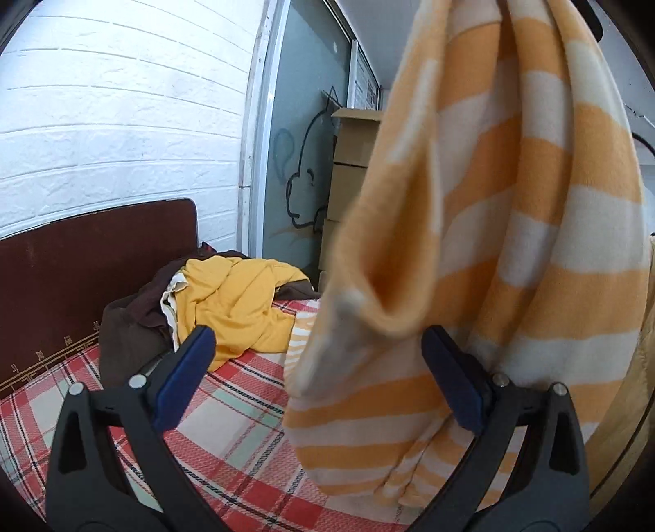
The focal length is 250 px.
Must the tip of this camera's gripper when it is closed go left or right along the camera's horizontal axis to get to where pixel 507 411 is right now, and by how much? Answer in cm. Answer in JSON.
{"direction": "right", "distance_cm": 5.4}

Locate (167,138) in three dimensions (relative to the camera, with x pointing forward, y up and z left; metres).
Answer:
(0.453, 0.275, 0.347)

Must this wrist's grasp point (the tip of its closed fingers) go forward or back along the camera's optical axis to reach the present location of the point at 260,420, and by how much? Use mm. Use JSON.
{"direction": "forward", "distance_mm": 150}

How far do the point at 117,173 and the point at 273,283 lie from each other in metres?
0.421

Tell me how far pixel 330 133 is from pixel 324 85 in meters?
0.288

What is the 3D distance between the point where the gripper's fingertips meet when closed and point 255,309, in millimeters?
361

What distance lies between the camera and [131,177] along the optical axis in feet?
1.286

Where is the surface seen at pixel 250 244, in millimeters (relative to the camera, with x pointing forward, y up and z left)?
(838, 46, 233)

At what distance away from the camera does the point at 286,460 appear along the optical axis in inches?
8.82

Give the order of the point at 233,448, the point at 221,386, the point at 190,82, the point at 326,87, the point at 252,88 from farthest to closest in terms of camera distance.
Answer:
1. the point at 326,87
2. the point at 252,88
3. the point at 190,82
4. the point at 221,386
5. the point at 233,448

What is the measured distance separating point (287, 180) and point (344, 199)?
34.3cm

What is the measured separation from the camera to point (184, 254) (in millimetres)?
548

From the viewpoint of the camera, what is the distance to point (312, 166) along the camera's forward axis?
1199 mm

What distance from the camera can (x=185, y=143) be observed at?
1.664ft

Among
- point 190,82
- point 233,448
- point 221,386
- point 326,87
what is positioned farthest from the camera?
point 326,87

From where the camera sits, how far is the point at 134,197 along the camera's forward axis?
1.348ft

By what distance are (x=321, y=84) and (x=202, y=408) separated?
54.62 inches

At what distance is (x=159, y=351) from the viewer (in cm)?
31.0

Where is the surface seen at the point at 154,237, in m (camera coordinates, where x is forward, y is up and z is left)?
(0.457, 0.044, 0.354)

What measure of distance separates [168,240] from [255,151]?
16.75 inches

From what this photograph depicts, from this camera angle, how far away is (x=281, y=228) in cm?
103.3

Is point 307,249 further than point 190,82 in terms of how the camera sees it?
Yes

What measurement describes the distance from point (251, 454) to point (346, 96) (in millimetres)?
1830

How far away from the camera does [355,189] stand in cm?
119.5

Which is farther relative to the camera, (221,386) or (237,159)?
(237,159)

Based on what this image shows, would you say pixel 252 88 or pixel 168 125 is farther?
pixel 252 88

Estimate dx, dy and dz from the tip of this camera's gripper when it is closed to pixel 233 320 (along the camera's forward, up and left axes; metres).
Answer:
(0.272, -0.071, 0.145)
